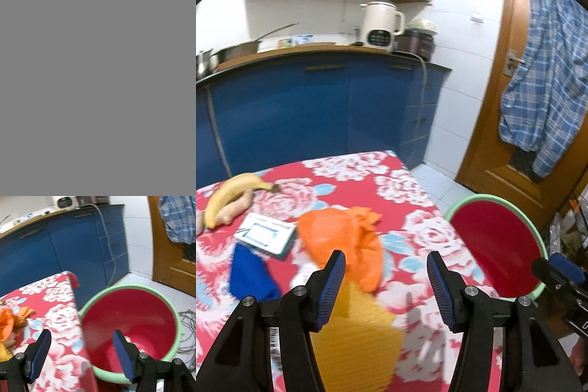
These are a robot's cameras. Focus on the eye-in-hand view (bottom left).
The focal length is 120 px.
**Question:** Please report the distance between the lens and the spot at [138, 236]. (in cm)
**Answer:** 106.6 centimeters

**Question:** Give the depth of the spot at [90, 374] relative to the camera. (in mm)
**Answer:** 159 millimeters

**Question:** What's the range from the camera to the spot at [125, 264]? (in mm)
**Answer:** 1297 millimeters

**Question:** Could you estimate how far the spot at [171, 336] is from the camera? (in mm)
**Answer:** 237 millimeters

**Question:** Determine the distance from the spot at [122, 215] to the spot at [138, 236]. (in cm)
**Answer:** 26.2 centimeters

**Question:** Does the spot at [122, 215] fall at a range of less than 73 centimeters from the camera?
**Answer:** No

